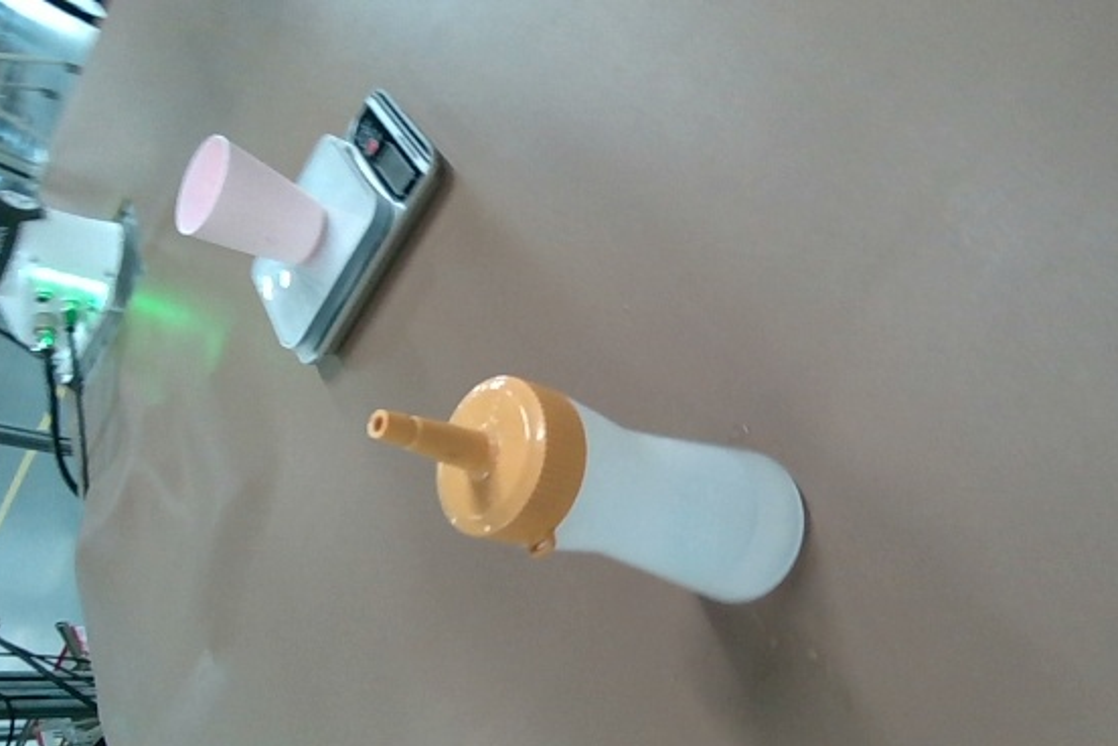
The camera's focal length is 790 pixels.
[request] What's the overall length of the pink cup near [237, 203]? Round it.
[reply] 11 centimeters
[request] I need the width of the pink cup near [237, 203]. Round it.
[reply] 7 centimeters
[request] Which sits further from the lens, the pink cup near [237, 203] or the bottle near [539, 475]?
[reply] the pink cup
